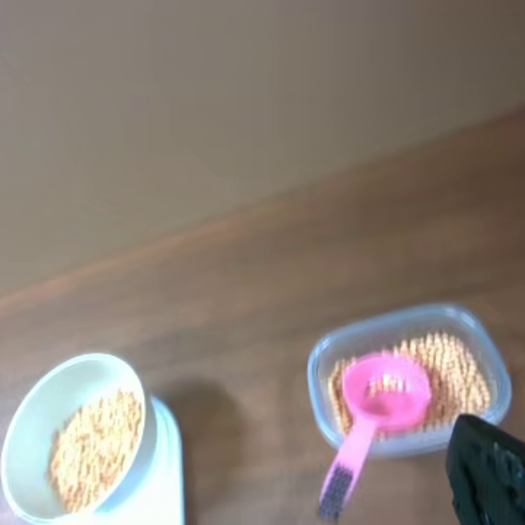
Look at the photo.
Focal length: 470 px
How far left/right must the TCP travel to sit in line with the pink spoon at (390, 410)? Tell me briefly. 147 mm to the right, approximately.
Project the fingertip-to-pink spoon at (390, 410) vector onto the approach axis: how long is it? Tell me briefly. The pink spoon at (390, 410) is 253 mm ahead.
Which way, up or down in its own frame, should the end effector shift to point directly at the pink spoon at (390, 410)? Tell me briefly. Go down.
